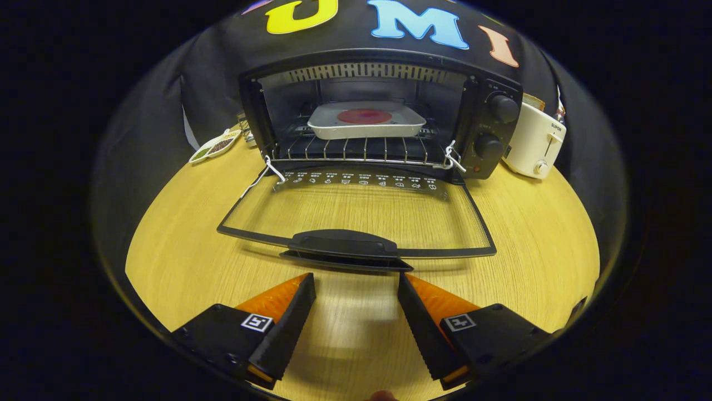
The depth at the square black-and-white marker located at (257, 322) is 6.1 cm.
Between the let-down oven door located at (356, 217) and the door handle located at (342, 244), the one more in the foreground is the door handle.
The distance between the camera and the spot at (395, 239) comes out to 17.6 cm.
